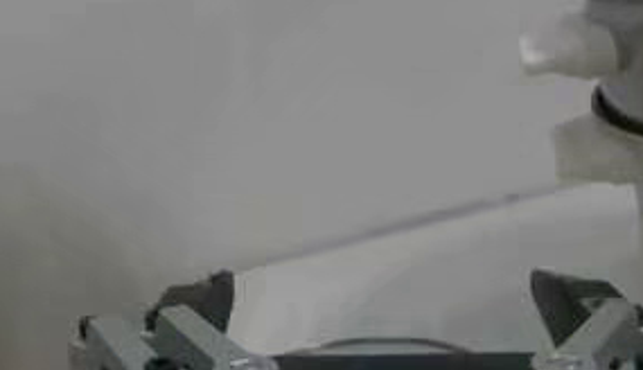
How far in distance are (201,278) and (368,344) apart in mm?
289

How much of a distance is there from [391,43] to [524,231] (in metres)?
0.209

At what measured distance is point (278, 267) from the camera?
740 mm

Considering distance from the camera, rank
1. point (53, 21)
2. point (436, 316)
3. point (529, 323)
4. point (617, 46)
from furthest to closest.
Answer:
point (53, 21) → point (436, 316) → point (529, 323) → point (617, 46)

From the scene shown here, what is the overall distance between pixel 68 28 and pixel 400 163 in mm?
349

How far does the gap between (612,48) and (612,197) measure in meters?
0.339

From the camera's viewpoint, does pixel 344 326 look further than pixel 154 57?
No

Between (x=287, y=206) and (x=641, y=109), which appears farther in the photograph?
(x=287, y=206)

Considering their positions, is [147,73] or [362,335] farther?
[147,73]

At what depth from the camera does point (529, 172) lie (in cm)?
71.6

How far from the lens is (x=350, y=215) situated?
0.749m

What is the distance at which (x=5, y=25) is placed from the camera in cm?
72.4

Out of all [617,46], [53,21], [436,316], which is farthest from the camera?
[53,21]

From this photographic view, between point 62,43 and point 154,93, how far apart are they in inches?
4.03

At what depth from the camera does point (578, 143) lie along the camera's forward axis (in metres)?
0.401

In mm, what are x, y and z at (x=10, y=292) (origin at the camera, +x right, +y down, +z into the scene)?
(-333, 113, 818)

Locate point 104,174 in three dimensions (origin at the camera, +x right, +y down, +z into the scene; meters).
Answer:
(-0.220, -0.012, 0.763)

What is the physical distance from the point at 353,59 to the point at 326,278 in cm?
20.5

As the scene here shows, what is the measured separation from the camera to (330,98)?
0.713m

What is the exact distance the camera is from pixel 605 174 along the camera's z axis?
384 millimetres

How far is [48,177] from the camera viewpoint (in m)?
0.770

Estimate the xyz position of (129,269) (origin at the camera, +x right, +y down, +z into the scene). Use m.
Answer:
(-0.200, 0.087, 0.794)

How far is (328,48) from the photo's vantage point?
697mm
